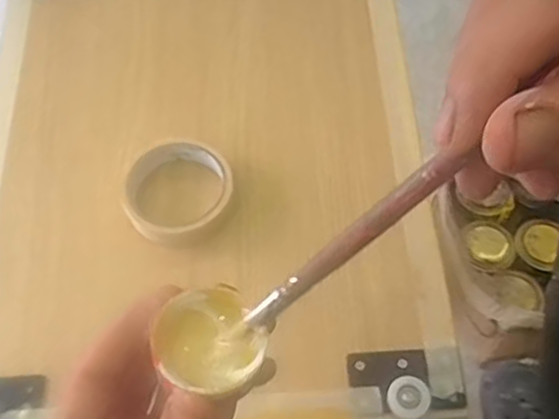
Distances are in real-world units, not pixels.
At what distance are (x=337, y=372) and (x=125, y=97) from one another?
33.1 cm

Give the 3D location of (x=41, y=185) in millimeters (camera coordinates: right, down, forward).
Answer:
(-208, -21, 582)

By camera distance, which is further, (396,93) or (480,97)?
(396,93)

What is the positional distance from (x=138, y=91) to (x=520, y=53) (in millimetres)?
536

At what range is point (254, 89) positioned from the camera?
0.645 metres

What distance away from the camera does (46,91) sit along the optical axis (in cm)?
63.5

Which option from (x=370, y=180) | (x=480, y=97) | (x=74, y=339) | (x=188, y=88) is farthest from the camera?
(x=188, y=88)

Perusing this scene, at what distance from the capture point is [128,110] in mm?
629

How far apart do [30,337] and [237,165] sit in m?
0.223

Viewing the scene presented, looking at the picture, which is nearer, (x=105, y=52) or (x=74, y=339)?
(x=74, y=339)

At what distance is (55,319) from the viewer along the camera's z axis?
0.528 metres

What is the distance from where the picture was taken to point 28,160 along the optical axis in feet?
1.947

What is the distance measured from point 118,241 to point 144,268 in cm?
3.5

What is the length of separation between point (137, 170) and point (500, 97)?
0.439 meters

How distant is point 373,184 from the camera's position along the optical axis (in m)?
0.581

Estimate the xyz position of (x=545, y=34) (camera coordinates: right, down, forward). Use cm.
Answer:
(6.0, -3.9, 14.8)

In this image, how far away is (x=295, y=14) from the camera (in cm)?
67.5

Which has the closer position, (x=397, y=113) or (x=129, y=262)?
(x=129, y=262)

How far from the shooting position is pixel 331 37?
664 millimetres

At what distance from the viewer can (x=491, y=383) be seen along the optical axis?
0.793 m

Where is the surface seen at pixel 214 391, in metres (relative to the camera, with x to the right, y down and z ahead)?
(-0.021, 0.060, 0.220)

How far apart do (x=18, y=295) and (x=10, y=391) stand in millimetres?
78

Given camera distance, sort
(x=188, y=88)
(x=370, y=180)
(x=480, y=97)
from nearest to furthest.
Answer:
(x=480, y=97) → (x=370, y=180) → (x=188, y=88)
